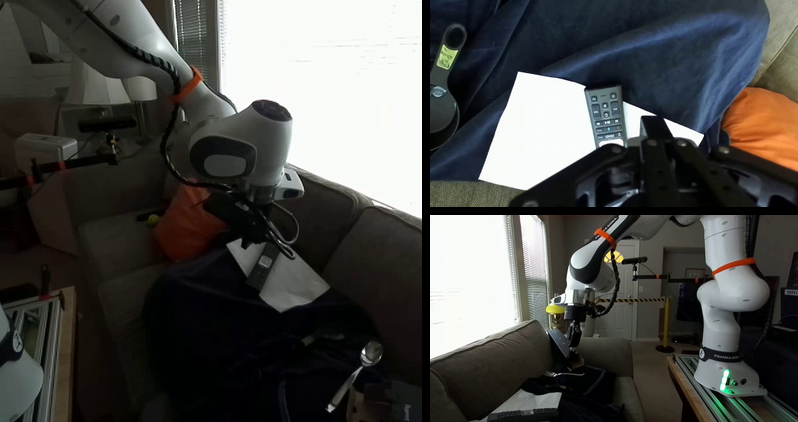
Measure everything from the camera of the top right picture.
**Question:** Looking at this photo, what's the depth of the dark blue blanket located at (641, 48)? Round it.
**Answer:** 36 cm

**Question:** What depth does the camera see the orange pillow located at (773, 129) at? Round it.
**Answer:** 66 cm

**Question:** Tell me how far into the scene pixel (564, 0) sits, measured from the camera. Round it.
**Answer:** 35 cm

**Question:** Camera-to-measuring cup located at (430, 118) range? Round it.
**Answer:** 35 cm

